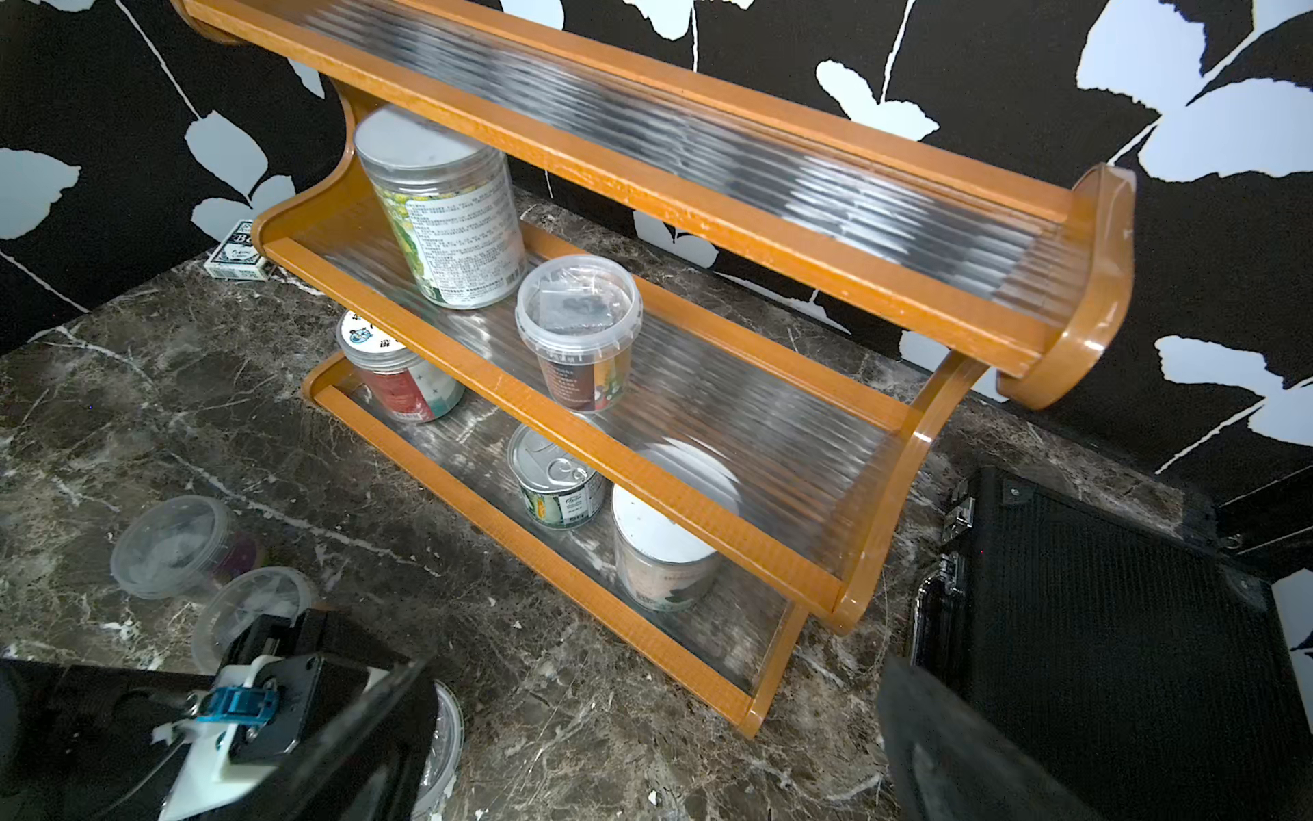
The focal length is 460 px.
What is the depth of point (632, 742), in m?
0.327
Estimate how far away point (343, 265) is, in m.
0.359
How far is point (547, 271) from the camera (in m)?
0.260
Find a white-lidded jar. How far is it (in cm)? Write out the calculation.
Location: (440, 178)
Edges: (392, 226), (508, 172)
Size in the image = sqrt((508 - 392)^2 + (226 - 172)^2) = 128 px
Actual size: about 7.9 cm
Distance = focal length * actual size / size in the image = 460 * 7.9 / 128 = 28.4 cm
